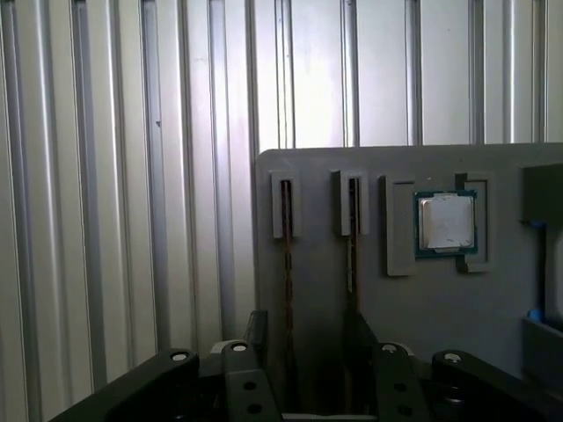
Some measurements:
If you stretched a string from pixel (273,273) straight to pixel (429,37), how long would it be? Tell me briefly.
The straight-line distance between pixel (273,273) and pixel (429,37) is 171 mm.
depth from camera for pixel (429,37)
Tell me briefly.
Pixel (429,37) lies at roughly 209 mm from the camera.
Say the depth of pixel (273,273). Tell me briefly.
Pixel (273,273) appears at a camera distance of 205 mm.
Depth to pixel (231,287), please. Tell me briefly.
Pixel (231,287) has a depth from the camera of 211 mm.
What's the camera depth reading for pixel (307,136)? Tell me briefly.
Pixel (307,136) has a depth from the camera of 208 mm.
